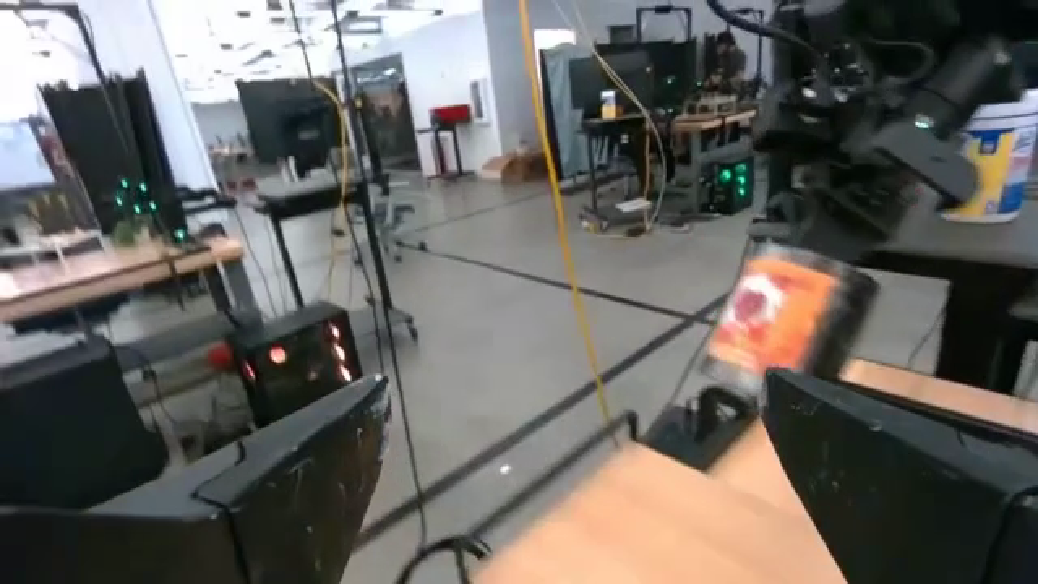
Tell me how far into the scene the orange label sits, measured from the camera.
Options: 298 mm | 558 mm

298 mm

how wide would u say the orange label is
Options: 51 mm | 176 mm | 327 mm | 95 mm

51 mm

